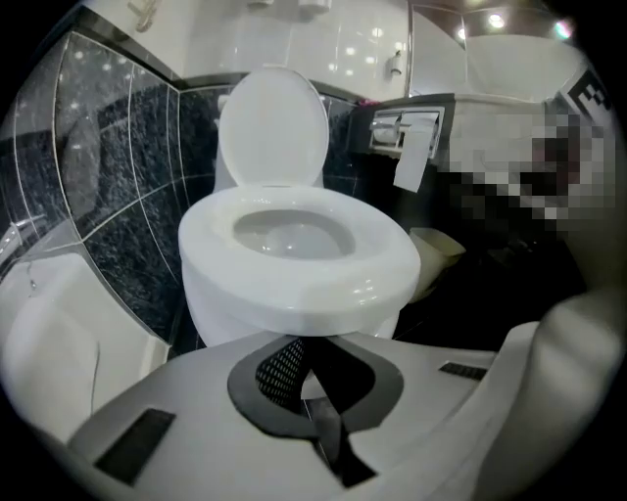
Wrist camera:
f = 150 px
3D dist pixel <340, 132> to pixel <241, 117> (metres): 0.52
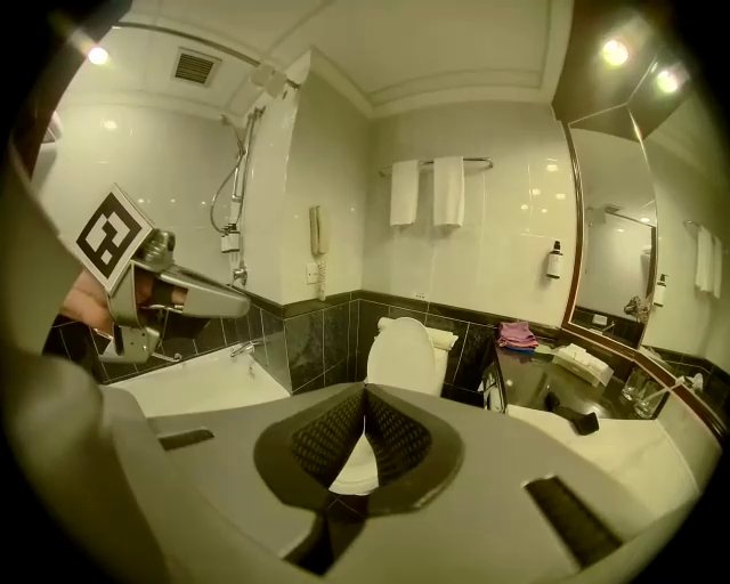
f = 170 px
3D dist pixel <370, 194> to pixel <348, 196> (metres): 0.19
